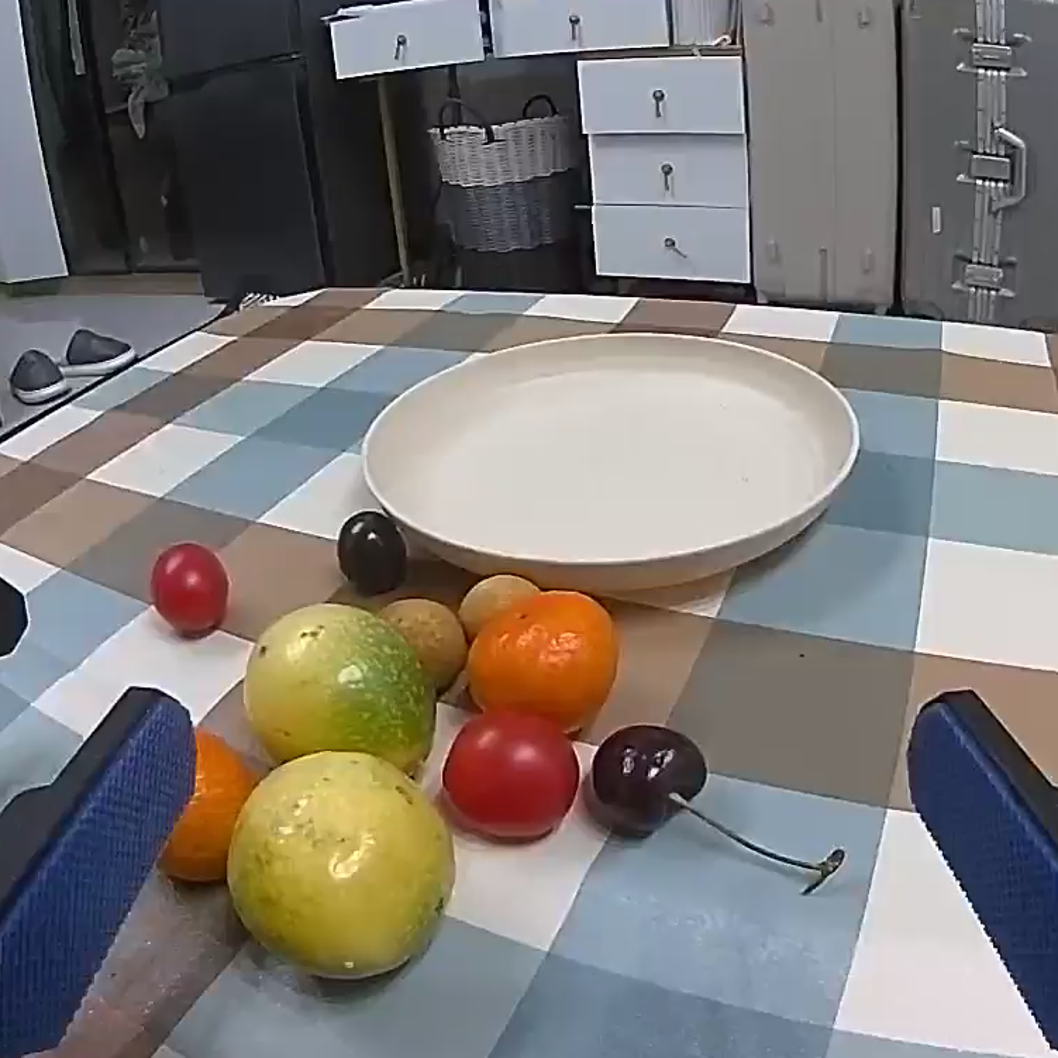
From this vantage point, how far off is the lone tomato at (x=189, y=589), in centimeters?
About 30.6 centimeters

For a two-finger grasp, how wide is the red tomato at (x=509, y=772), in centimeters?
About 3.5 centimeters

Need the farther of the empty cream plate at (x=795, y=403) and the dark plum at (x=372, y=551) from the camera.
The empty cream plate

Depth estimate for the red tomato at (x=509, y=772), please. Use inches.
About 8.4 inches

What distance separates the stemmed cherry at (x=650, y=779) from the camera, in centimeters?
About 21.6 centimeters

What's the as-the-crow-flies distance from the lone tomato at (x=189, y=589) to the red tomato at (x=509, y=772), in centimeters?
About 16.1 centimeters

